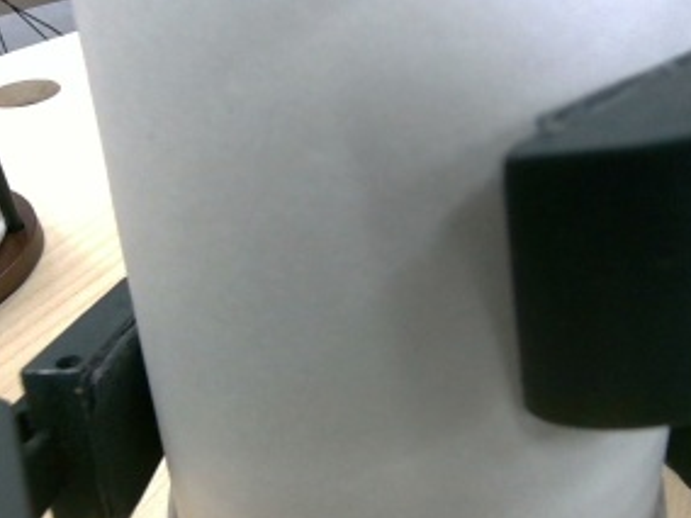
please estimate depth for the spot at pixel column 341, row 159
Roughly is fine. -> About 5 centimeters.
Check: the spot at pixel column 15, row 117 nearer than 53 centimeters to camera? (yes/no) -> yes
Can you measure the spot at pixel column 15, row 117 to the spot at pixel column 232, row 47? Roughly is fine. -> Best guess: 36 centimeters.
